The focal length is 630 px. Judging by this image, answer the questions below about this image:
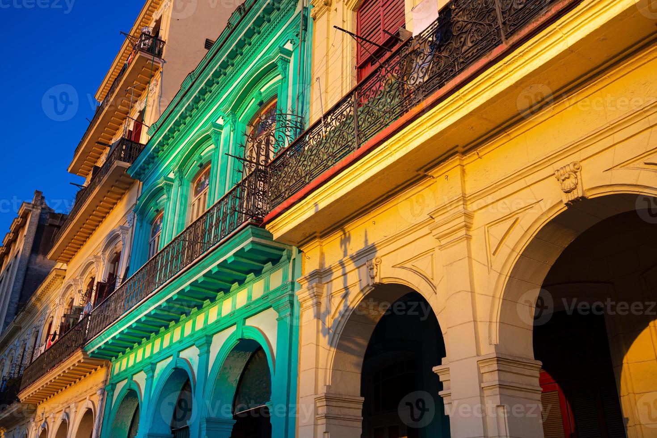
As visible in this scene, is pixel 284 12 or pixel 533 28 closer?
pixel 533 28

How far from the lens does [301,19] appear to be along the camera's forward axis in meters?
10.4

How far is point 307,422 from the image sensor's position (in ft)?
24.2

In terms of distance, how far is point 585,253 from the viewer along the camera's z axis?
276 inches

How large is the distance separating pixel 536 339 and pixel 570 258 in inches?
51.7

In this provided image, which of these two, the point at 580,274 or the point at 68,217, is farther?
the point at 68,217

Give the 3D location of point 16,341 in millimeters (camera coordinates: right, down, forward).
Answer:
(-15374, 6029, 30828)

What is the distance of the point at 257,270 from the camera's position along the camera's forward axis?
31.4ft

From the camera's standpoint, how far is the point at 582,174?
514 centimetres

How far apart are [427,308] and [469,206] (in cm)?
330

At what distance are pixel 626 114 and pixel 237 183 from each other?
569 cm

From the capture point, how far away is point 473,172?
628cm

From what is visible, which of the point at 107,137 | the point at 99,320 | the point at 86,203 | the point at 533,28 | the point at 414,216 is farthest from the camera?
the point at 107,137

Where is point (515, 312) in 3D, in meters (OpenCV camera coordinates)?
(1.69, 0.84, 5.62)

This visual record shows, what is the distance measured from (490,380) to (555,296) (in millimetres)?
2234

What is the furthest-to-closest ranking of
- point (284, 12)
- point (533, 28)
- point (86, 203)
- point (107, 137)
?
point (107, 137) → point (86, 203) → point (284, 12) → point (533, 28)

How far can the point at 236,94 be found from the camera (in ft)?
39.4

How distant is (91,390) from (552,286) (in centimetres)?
1287

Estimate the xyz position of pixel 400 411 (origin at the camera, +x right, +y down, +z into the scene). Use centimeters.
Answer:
(106, 283, 920)

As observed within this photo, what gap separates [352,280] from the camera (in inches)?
297

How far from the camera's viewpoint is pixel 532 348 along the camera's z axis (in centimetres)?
556

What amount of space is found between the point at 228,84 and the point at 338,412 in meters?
7.52

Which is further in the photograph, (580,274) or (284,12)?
(284,12)
